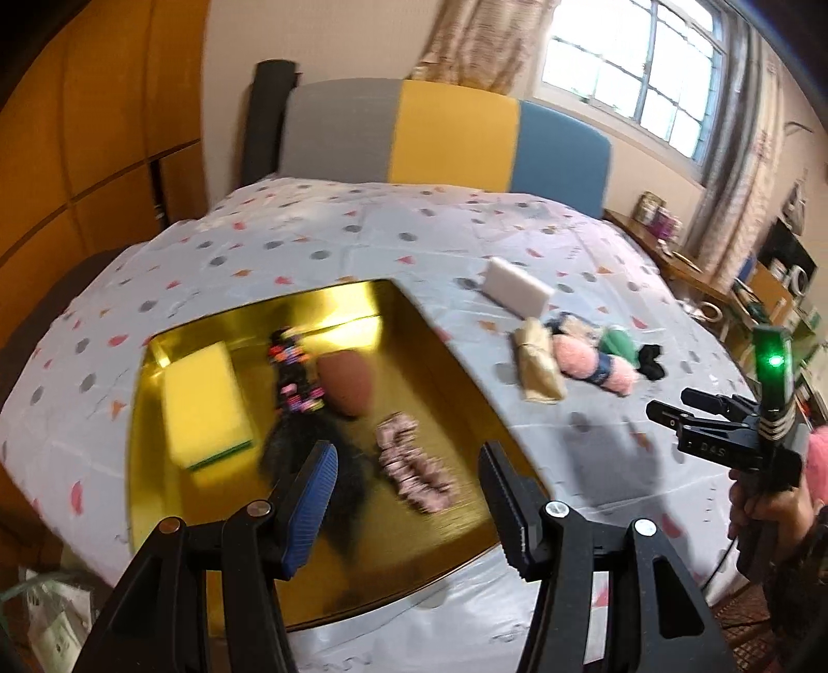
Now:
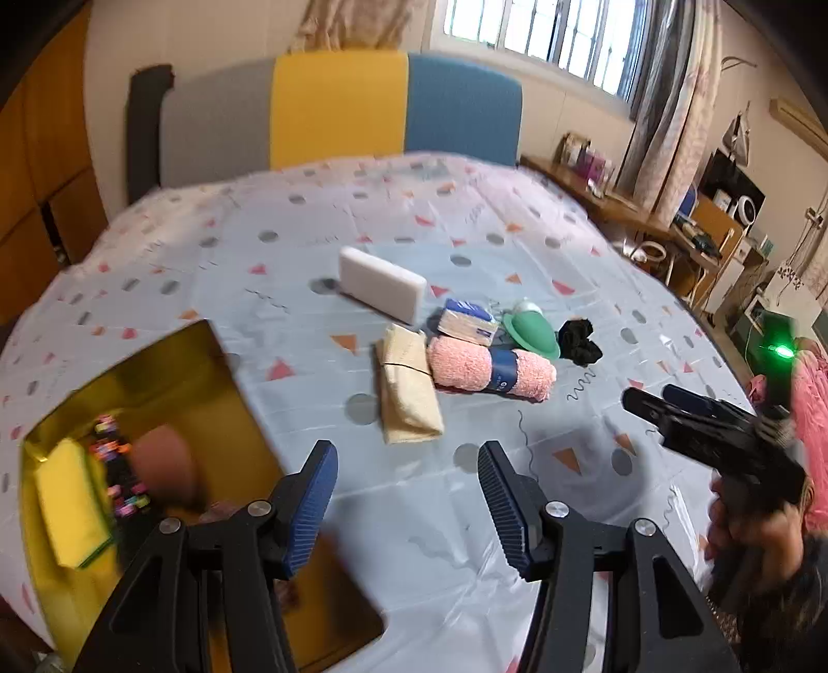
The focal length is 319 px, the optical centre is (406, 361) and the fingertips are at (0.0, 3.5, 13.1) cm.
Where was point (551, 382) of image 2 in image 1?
[632, 383]
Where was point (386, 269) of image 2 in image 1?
[525, 277]
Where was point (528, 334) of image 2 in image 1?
[619, 346]
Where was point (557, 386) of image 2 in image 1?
[634, 390]
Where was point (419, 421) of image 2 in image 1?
[550, 386]
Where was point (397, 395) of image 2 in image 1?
[536, 365]
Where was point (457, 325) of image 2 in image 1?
[573, 327]
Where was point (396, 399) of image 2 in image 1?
[535, 368]
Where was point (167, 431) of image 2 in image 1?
[350, 353]
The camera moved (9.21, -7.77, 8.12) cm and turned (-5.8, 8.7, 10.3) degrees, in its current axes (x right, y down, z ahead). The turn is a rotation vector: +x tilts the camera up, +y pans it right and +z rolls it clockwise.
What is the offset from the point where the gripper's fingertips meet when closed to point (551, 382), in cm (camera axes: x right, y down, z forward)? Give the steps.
In image 1: (632, 383)
Lens distortion: too large to triangulate
Estimated depth ≈ 28.5 cm
Right of the camera ≈ 14.0 cm
Down from the camera ≈ 2.0 cm
Offset = (right, down, depth) - fingertips = (14.0, 2.0, 28.5) - (0.0, 3.5, 13.1) = (14.0, -1.5, 15.4) cm
Between the fingers? no
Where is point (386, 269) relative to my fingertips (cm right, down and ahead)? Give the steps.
In image 1: (525, 277)
Lens distortion: too large to triangulate
Estimated depth ≈ 30.7 cm
Right of the camera ≈ -2.0 cm
Down from the camera ≈ -9.1 cm
Offset = (right, down, depth) - fingertips = (-2.0, -9.1, 30.7) - (0.0, 3.5, 13.1) = (-2.0, -12.6, 17.6) cm
Between the fingers? no
